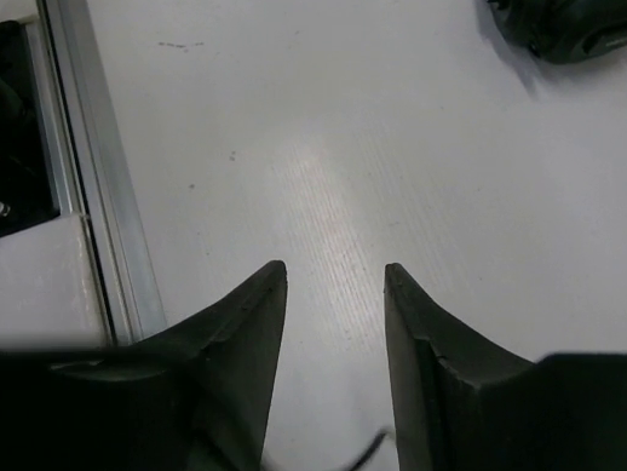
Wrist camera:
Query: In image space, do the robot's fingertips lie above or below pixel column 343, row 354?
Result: above
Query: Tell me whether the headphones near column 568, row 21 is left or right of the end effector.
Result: right
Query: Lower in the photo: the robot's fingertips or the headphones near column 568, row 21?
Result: the robot's fingertips
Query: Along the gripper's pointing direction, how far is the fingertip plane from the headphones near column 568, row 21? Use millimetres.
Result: 265
